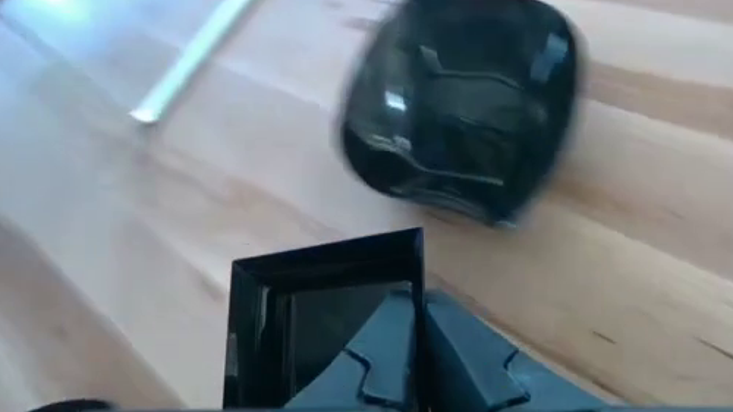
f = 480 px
Of the rounded black plate at (462, 106) and the point at (258, 280), the lower depth value goes to the point at (258, 280).
From the rounded black plate at (462, 106) to the square mini plate at (323, 323) it is 88 millimeters.
Between the square mini plate at (323, 323) and the point at (116, 18), the one that comes first in depth is the square mini plate at (323, 323).
